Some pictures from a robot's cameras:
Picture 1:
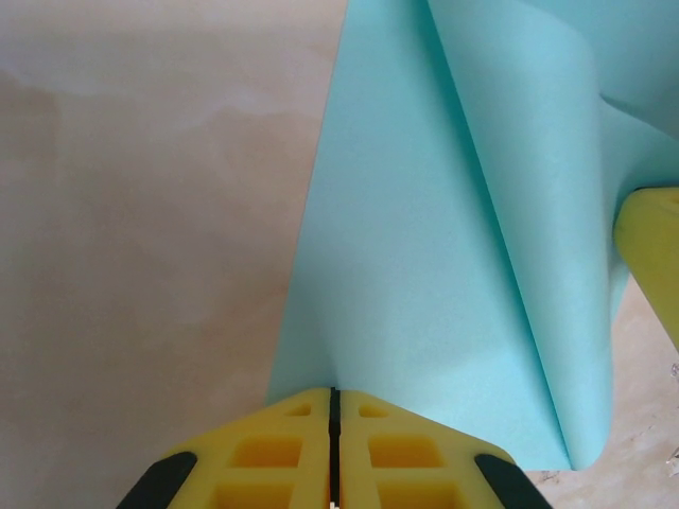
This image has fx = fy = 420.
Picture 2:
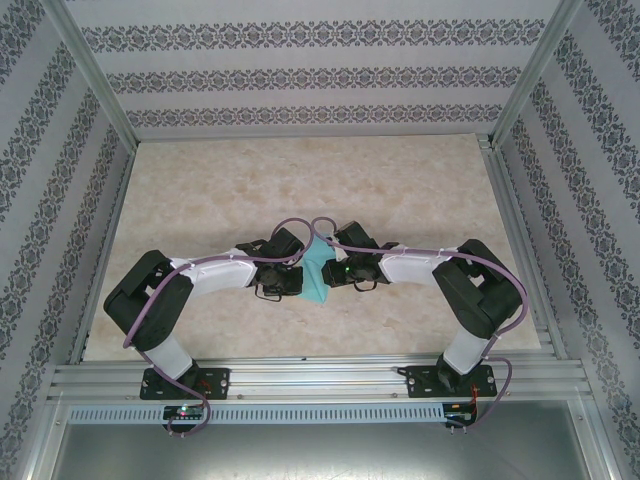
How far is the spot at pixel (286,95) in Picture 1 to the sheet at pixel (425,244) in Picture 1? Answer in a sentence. The distance from the spot at pixel (286,95) in Picture 1 to the sheet at pixel (425,244) in Picture 1 is 4.2 cm.
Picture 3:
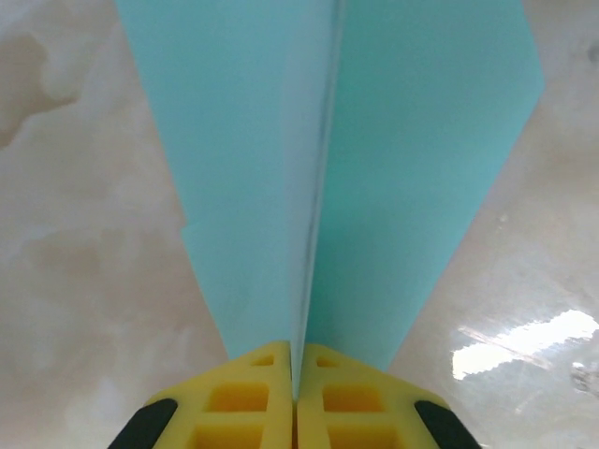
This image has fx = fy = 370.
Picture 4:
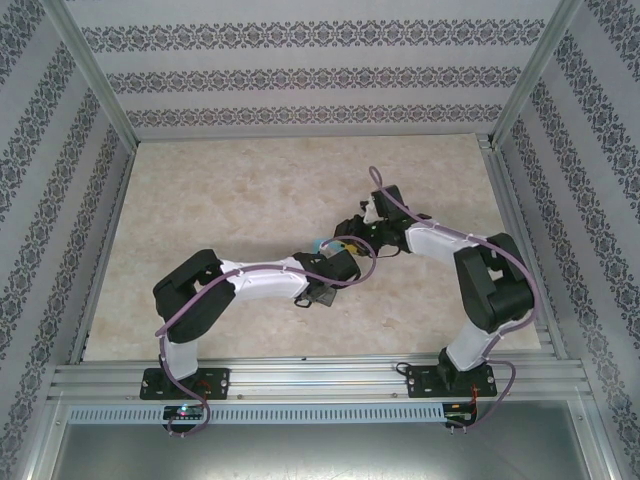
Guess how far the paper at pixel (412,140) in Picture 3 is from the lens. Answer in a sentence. The depth at the paper at pixel (412,140) in Picture 3 is 9.2 cm.
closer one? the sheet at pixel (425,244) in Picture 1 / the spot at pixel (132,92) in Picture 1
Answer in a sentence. Depth-wise, of the sheet at pixel (425,244) in Picture 1 and the spot at pixel (132,92) in Picture 1, the nearer is the spot at pixel (132,92) in Picture 1.
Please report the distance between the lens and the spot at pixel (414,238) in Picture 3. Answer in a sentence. The spot at pixel (414,238) in Picture 3 sits 9.4 cm from the camera.
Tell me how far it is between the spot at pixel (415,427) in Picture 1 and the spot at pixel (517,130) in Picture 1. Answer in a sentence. The 3D distance between the spot at pixel (415,427) in Picture 1 and the spot at pixel (517,130) in Picture 1 comes to 5.6 cm.
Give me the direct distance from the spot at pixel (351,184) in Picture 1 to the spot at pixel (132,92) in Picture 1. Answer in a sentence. The distance from the spot at pixel (351,184) in Picture 1 to the spot at pixel (132,92) in Picture 1 is 4.1 cm.
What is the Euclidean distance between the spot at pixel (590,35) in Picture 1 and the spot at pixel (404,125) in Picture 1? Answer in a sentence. Measured in 3D, the distance from the spot at pixel (590,35) in Picture 1 to the spot at pixel (404,125) in Picture 1 is 4.6 cm.
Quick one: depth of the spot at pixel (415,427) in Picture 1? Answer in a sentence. The distance between the lens and the spot at pixel (415,427) in Picture 1 is 7.2 cm.
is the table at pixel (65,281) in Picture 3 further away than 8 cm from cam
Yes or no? yes
